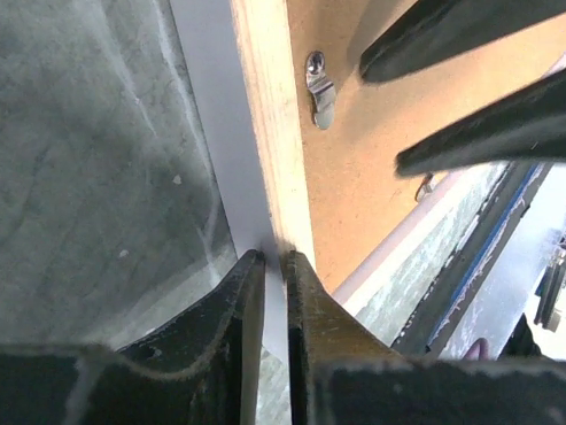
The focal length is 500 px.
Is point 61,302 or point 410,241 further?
point 410,241

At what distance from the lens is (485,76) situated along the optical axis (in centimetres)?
23.2

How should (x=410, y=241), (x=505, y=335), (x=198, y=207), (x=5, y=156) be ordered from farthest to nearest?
(x=505, y=335), (x=410, y=241), (x=198, y=207), (x=5, y=156)

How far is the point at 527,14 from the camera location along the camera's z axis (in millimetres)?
130

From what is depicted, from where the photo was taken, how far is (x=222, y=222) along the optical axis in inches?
5.93

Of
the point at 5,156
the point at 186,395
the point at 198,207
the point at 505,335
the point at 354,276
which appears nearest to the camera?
the point at 186,395

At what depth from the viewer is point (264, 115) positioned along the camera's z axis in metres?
0.12

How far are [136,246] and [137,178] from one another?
0.02 m

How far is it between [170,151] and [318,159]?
51mm

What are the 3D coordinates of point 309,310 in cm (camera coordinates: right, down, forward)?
(0.5, 1.9, 9.5)

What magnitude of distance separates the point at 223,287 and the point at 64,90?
0.05 metres

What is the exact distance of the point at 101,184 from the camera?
0.372 feet

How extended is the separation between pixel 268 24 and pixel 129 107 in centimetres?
3.6

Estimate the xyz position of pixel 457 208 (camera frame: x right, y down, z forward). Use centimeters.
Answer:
(11.3, -0.3, 31.8)

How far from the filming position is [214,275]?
15.8 centimetres

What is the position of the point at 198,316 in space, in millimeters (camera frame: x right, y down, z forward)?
(-16, 19, 93)

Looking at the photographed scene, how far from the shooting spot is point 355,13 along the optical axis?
14.3 cm

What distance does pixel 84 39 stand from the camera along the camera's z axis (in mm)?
97

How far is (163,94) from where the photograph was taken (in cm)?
11.6

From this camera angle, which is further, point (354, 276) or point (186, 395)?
point (354, 276)

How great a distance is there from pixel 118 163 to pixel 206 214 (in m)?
0.04

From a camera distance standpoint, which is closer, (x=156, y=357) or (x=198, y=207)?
(x=156, y=357)

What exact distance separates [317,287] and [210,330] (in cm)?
3.1
